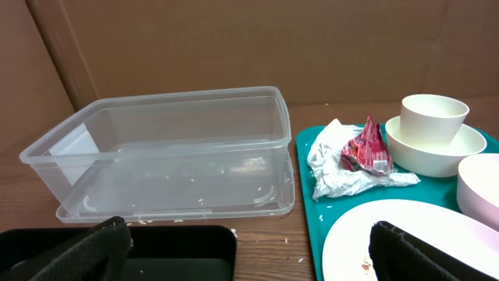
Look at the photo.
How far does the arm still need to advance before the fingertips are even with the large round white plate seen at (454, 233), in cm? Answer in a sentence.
The remaining forward travel before the fingers are even with the large round white plate seen at (454, 233) is 12.0 centimetres.
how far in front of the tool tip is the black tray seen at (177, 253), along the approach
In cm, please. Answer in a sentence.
Along the gripper's pointing direction, the black tray seen at (177, 253) lies ahead of the fingertips by 12.1 centimetres.
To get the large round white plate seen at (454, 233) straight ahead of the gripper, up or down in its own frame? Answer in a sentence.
In the tool frame, pointing straight at the large round white plate seen at (454, 233) requires the gripper to move down.
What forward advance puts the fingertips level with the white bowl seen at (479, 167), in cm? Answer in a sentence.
The forward offset of the white bowl seen at (479, 167) from the gripper's fingertips along the tool axis is 17.7 centimetres.
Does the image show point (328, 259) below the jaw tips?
Yes.
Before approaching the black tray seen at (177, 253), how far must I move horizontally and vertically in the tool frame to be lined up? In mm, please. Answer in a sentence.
The in-plane displacement from the gripper axis to the black tray seen at (177, 253) amounts to 78 millimetres to the left and 156 millimetres down.
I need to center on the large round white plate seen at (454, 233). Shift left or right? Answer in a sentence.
Measured against the claw, the large round white plate seen at (454, 233) lies right.
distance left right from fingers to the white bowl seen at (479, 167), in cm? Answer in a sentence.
Relative to the jaws, the side-to-side position of the white bowl seen at (479, 167) is 26.5 centimetres to the right.
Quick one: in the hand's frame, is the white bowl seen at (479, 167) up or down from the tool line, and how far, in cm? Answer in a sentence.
For the arm to point straight at the white bowl seen at (479, 167), its up/down shift in the tool frame is 8.2 centimetres down.
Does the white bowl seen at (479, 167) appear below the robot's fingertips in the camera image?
No.
